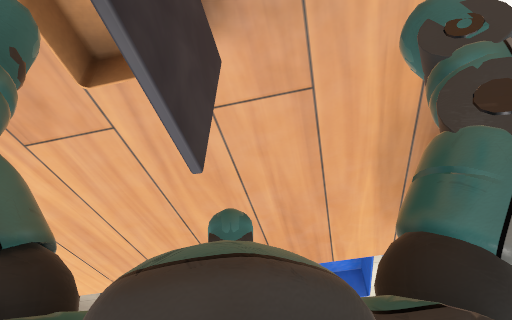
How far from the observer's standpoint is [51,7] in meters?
0.288

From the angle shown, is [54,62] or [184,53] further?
[54,62]

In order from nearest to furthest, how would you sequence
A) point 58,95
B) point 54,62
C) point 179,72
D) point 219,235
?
1. point 219,235
2. point 179,72
3. point 54,62
4. point 58,95

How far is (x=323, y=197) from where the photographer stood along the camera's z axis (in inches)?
21.68

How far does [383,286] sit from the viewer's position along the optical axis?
0.063m

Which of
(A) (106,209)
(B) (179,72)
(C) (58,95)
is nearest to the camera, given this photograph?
(B) (179,72)

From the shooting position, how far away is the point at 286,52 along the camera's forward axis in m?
0.350

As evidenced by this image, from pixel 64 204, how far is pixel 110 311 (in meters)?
0.575

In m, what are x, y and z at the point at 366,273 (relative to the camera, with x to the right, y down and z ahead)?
(0.897, 0.921, 2.823)

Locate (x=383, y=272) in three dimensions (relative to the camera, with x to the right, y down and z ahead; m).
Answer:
(0.023, 0.021, 0.064)

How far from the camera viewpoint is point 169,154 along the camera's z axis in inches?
17.98

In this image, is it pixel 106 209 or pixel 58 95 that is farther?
pixel 106 209

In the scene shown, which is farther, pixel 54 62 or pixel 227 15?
pixel 54 62

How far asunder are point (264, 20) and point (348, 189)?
30.8 cm

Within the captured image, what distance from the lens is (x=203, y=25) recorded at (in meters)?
0.253

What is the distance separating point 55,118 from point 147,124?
0.103 metres

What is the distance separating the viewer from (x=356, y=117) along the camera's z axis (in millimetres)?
422

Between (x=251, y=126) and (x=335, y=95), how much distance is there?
4.15 inches

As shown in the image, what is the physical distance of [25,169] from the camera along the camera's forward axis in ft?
1.528

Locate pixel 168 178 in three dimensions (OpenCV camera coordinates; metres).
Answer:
(-0.125, 0.026, 0.495)

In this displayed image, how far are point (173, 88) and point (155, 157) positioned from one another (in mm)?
289

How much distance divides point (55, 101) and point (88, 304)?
3788 mm

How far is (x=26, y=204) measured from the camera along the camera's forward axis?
6.2 cm
